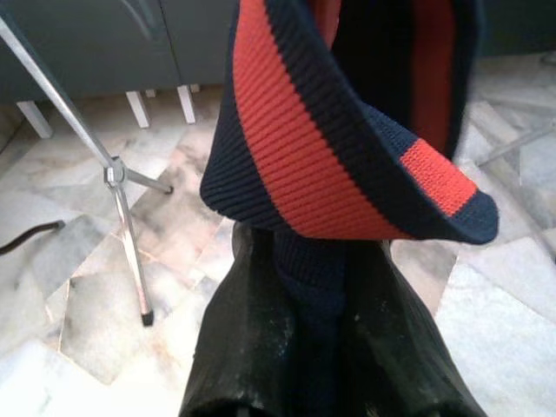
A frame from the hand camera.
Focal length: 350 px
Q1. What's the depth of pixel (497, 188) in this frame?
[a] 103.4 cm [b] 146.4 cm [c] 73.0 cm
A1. a

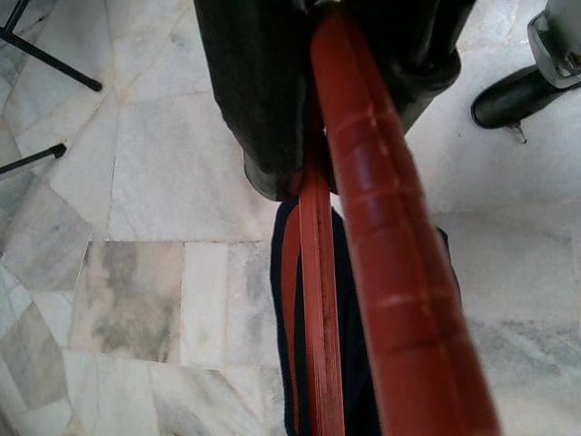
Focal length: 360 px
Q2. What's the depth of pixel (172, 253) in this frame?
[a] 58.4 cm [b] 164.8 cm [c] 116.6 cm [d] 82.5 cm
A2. d

